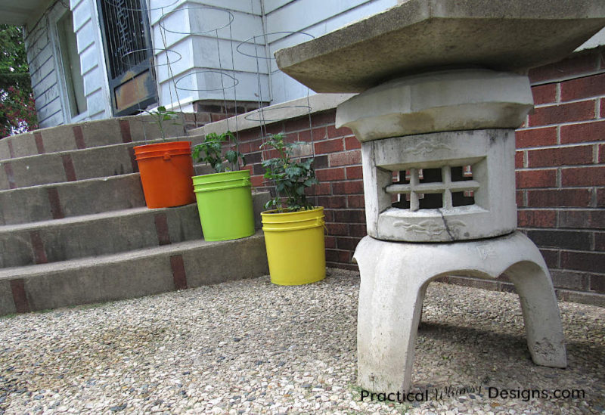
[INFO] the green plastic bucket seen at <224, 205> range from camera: 243.7 cm
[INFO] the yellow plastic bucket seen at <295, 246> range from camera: 228.0 cm
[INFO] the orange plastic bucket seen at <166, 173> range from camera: 254.1 cm
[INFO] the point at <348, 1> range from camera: 294.2 cm
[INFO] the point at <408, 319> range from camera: 129.5 cm
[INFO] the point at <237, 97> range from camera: 342.8 cm
